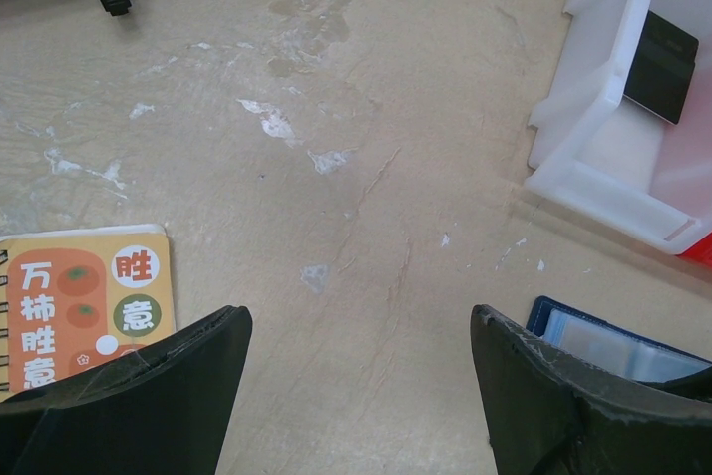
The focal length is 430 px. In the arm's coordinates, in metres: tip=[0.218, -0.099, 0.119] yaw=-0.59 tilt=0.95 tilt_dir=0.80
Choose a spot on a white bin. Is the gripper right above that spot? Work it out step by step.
White bin: at (660, 179)
Spot straight below the gripper: (320, 303)
Offset right in the image ≈ 0.239 m
Offset up in the image ≈ 0.088 m
Image right, in the arm's axes = (cos(yaw), sin(yaw)) = (cos(-0.59), sin(-0.59)) = (0.831, -0.556)
Image up, in the arm's axes = (-sin(yaw), cos(yaw)) = (0.556, 0.831)
Move = offset right × image right + offset up × image up = 0.239 × (0.831, -0.556) + 0.088 × (0.556, 0.831) = (0.248, -0.060) m
Target = tip + move = (0.218, -0.099) + (0.248, -0.060) = (0.466, -0.159) m
Distance to move = √(0.248² + (-0.060)²) = 0.255 m
Lined up (within 0.02 m)? 0.255 ≥ 0.02, so no
